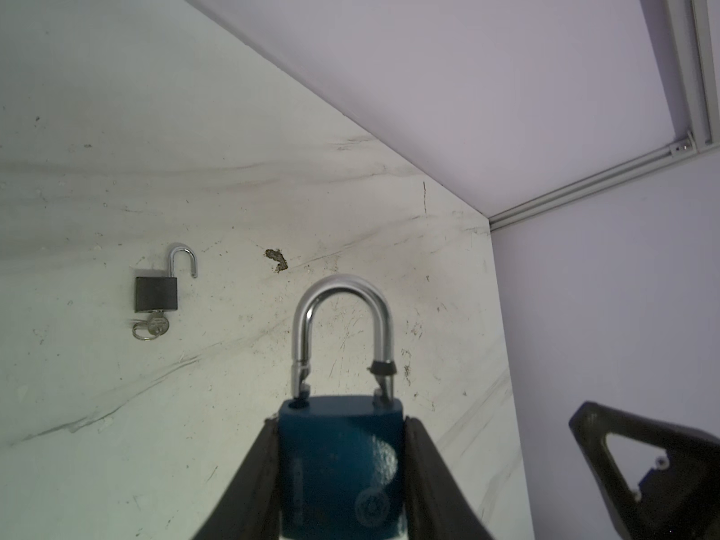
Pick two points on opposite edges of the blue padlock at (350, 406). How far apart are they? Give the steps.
Actual size ≈ 3.6 cm
Edge pixels: (280, 408), (401, 406)
Size in pixels = √((401 - 280)² + (408 - 406)²) = 121 px
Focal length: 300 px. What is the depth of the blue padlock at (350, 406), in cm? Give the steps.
Distance = focal length · actual size / size in pixels = 300 · 3.6 / 121 = 8.9 cm
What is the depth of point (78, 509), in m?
0.21
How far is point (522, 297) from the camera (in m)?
0.75
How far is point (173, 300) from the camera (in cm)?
27.5
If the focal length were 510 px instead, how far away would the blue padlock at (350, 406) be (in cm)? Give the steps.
Distance = focal length · actual size / size in pixels = 510 · 3.6 / 121 = 15.2 cm
